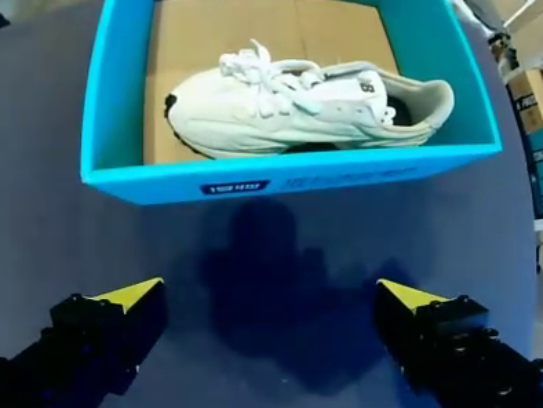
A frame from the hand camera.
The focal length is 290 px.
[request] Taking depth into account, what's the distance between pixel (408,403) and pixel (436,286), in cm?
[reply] 19.0
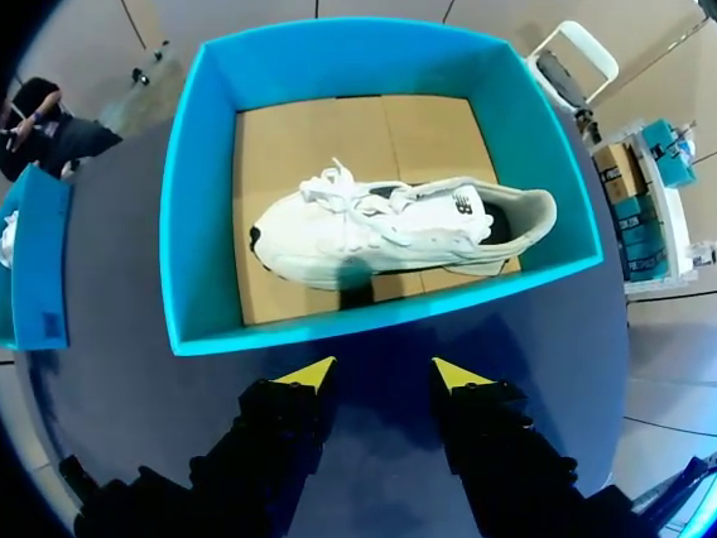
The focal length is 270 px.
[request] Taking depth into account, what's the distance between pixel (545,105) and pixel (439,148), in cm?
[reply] 15.8
